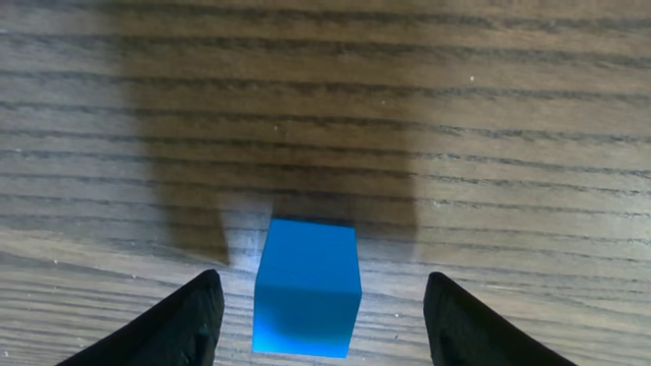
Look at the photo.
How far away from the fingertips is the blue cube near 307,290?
22 mm.
